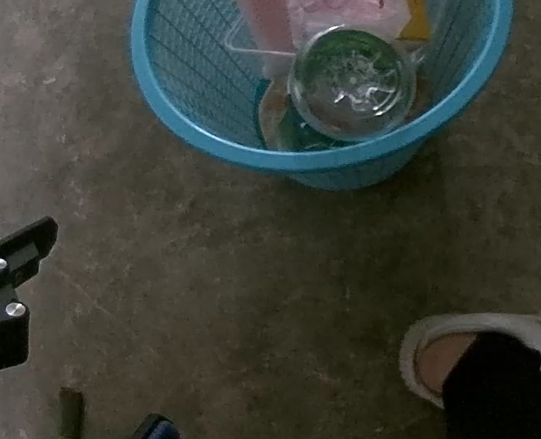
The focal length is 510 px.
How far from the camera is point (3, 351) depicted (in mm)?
147

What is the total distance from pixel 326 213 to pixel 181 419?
25.9 centimetres

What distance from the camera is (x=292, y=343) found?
0.490 metres

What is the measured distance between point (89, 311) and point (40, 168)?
0.637 ft

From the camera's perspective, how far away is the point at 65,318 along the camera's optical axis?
55.8 centimetres

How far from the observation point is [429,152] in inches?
19.36

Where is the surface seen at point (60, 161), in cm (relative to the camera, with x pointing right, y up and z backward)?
(-26.1, 7.6, -59.6)

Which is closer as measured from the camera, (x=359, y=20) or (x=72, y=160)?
(x=359, y=20)

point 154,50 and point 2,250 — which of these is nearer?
point 2,250

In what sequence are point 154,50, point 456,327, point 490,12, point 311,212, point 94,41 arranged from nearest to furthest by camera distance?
point 490,12 < point 154,50 < point 456,327 < point 311,212 < point 94,41

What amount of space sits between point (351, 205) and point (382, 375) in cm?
16.7

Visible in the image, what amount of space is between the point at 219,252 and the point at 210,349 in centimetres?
9.8

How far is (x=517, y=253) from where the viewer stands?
453 mm

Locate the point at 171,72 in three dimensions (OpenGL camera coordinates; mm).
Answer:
(-73, 105, -356)

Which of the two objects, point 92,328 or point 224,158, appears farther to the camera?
point 92,328

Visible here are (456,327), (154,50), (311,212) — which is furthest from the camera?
(311,212)

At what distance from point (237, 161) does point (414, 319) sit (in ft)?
0.849

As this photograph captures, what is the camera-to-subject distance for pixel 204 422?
497 millimetres

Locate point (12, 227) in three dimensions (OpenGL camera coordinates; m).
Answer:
(-0.332, 0.001, -0.600)

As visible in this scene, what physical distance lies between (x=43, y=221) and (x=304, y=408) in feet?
1.143

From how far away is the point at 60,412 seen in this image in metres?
0.541

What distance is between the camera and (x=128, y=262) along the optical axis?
1.798 ft

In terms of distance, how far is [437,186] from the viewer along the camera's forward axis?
48.3cm
